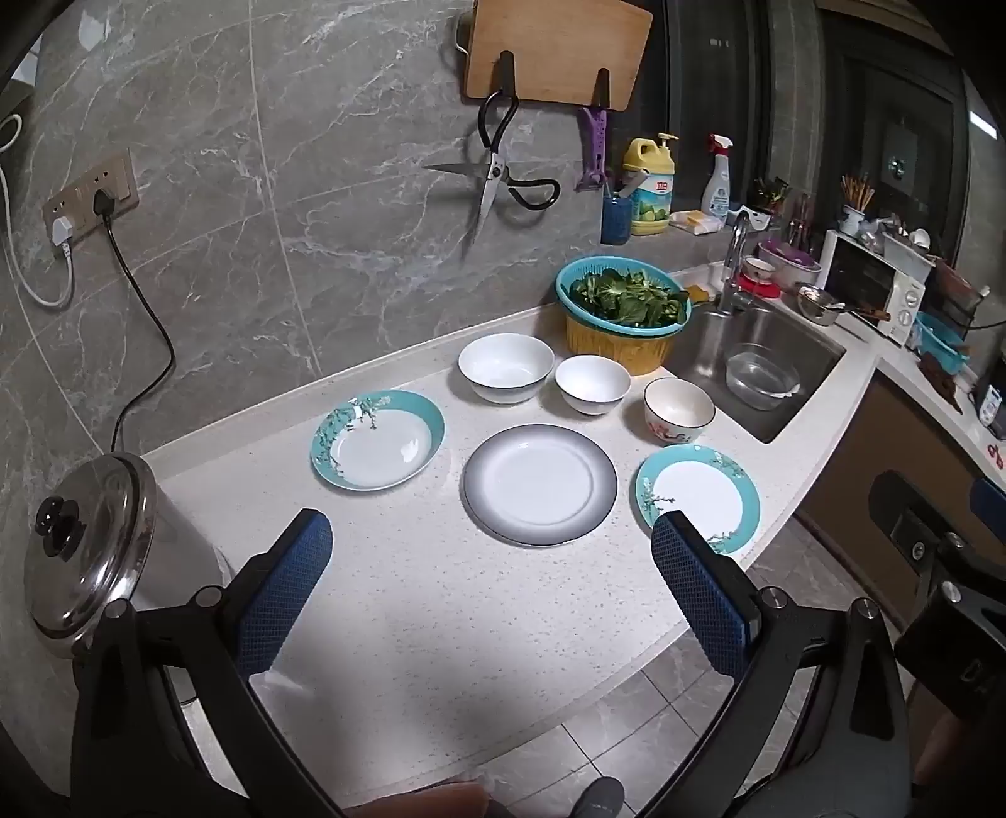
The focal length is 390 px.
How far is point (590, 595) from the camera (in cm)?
43.7
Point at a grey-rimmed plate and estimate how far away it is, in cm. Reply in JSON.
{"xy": [540, 483], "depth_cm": 54.9}
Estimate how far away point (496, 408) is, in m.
0.680
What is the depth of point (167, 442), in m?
0.471
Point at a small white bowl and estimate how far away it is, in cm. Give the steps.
Position in the image: (591, 384)
Edges: (558, 367), (622, 399)
Apparent span = sqrt((622 - 558)^2 + (399 - 367)^2) = 72 px
Actual span ≈ 11.6 cm
Distance from the camera = focal length * actual span / apparent span = 390 * 11.6 / 72 = 62.8 cm
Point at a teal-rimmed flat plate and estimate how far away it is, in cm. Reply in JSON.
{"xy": [698, 498], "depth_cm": 49.9}
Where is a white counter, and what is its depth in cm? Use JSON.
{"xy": [402, 617], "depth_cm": 41.8}
